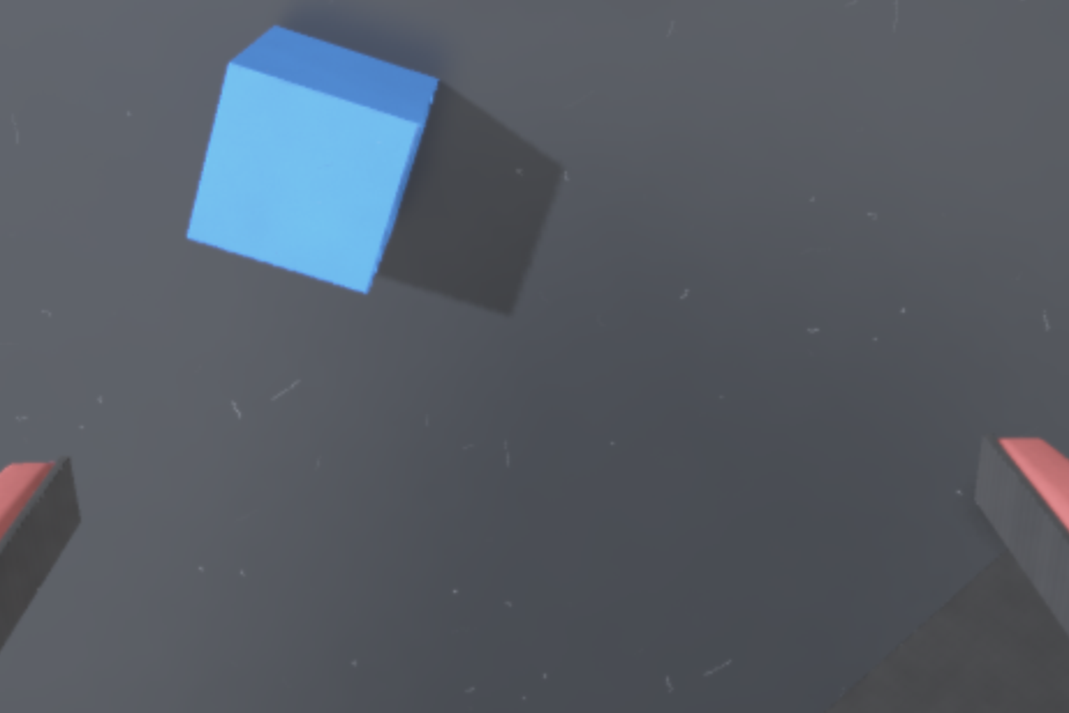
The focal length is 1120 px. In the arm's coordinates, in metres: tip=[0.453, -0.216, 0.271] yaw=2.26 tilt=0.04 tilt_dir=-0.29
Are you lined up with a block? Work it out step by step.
Block: at (311, 156)
Spot straight below the gripper: (545, 56)
Gap right in the image ≈ -0.062 m
Gap up in the image ≈ -0.015 m
Image right, in the arm's axes = (cos(yaw), sin(yaw)) = (cos(2.26), sin(2.26)) = (-0.636, 0.772)
Image up, in the arm's axes = (-sin(yaw), cos(yaw)) = (-0.772, -0.636)
Move = gap right × image right + gap up × image up = -0.062 × (-0.636, 0.772) + (-0.015) × (-0.772, -0.636) = (0.051, -0.038) m
Target = tip + move = (0.453, -0.216) + (0.051, -0.038) = (0.504, -0.254) m
Length of the move = √(0.051² + (-0.038)²) = 0.064 m
Lined up (within 0.02 m)? 0.064 ≥ 0.02, so no
